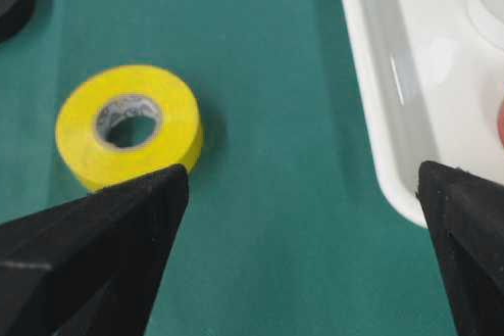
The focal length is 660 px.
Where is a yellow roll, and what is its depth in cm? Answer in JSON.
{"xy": [128, 91], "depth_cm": 35.0}
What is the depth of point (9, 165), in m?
0.348
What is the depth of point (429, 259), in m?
0.323
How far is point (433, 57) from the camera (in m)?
0.383
